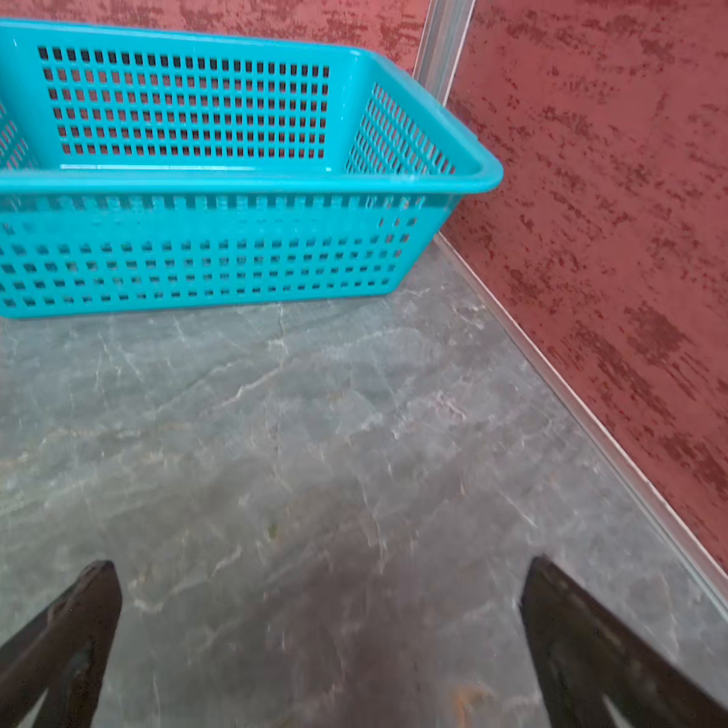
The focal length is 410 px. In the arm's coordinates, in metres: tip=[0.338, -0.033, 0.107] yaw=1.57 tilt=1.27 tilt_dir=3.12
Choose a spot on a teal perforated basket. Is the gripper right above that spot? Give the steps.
Teal perforated basket: at (179, 253)
Spot straight below the gripper: (294, 681)
Error right in the picture ~ -0.079 m
Error up in the picture ~ 0.176 m
Picture right, in the arm's axes = (cos(yaw), sin(yaw)) = (cos(1.57), sin(1.57)) = (0.001, 1.000)
Picture up, in the arm's axes = (-sin(yaw), cos(yaw)) = (-1.000, 0.001)
Move = error right * picture right + error up * picture up = -0.079 * (0.001, 1.000) + 0.176 * (-1.000, 0.001) = (-0.176, -0.079) m
Goal = tip + move = (0.338, -0.033) + (-0.176, -0.079) = (0.162, -0.112) m
Length of the move = sqrt((-0.176)**2 + (-0.079)**2) = 0.193 m
Lined up (within 0.02 m)? 0.193 >= 0.02, so no
